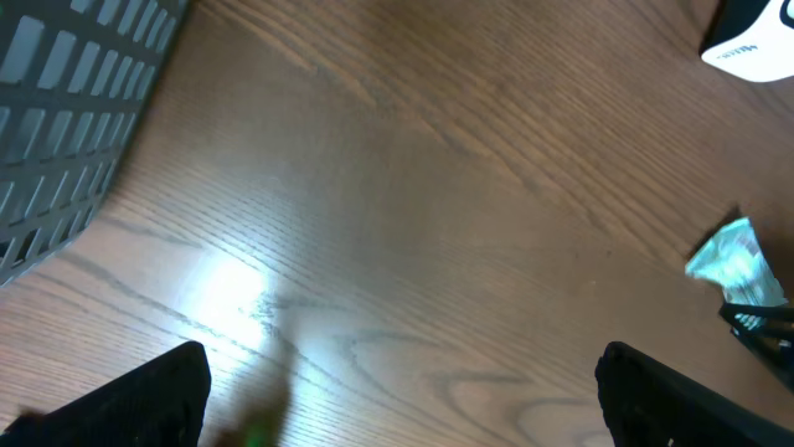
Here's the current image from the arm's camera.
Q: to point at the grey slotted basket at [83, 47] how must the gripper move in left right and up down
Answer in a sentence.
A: Lining the jaws up with the grey slotted basket requires a translation of 15.1 centimeters left and 6.4 centimeters up.
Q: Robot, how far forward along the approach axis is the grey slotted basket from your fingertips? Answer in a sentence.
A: The grey slotted basket lies ahead of the gripper tips, along the gripper axis, by 13.7 centimeters.
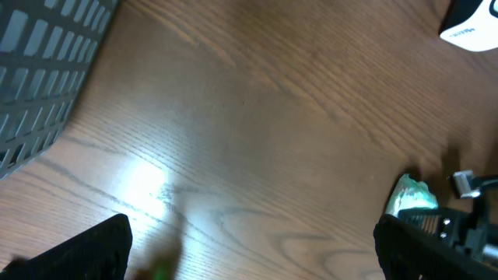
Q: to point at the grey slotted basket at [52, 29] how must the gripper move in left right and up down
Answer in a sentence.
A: Lining the jaws up with the grey slotted basket requires a translation of 15.1 centimeters left and 6.4 centimeters up.
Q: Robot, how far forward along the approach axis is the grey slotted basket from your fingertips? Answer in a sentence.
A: The grey slotted basket lies ahead of the gripper tips, along the gripper axis, by 13.8 centimeters.
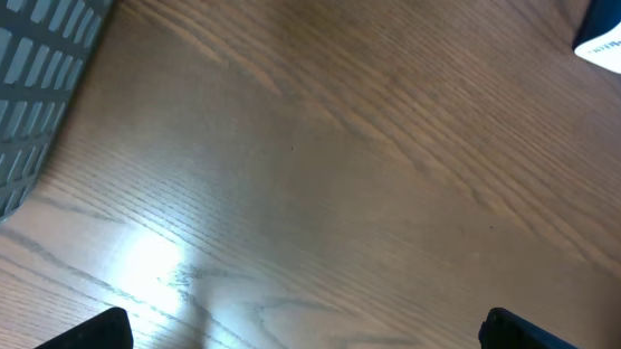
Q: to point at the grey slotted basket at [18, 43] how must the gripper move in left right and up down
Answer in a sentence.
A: Lining the jaws up with the grey slotted basket requires a translation of 15.1 centimeters left and 6.4 centimeters up.
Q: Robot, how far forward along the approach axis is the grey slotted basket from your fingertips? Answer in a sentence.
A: The grey slotted basket lies ahead of the gripper tips, along the gripper axis, by 13.7 centimeters.
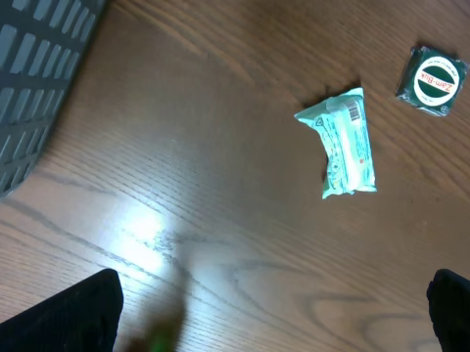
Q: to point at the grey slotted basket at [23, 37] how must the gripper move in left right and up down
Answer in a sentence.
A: Lining the jaws up with the grey slotted basket requires a translation of 15.8 centimeters left and 6.4 centimeters up.
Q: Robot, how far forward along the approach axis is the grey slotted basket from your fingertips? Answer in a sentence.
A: The grey slotted basket lies ahead of the gripper tips, along the gripper axis, by 14.7 centimeters.
